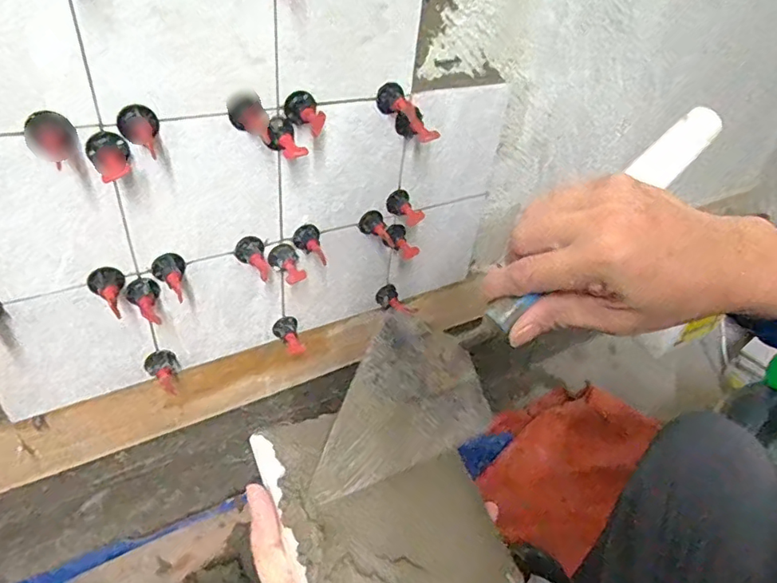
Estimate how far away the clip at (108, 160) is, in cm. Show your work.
Edges: (95, 133), (123, 177)
Actual size ~ 4.2 cm
Size in the image = sqrt((123 - 95)**2 + (177 - 133)**2) = 52 px
Focal length ~ 520 px
Depth = focal length * actual size / size in the image = 520 * 4.2 / 52 = 42.0 cm
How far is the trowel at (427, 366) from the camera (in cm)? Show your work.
Edges: (308, 493), (719, 118)
Actual size ~ 38.4 cm
Size in the image = sqrt((719 - 308)**2 + (493 - 118)**2) = 556 px
Depth = focal length * actual size / size in the image = 520 * 38.4 / 556 = 35.9 cm
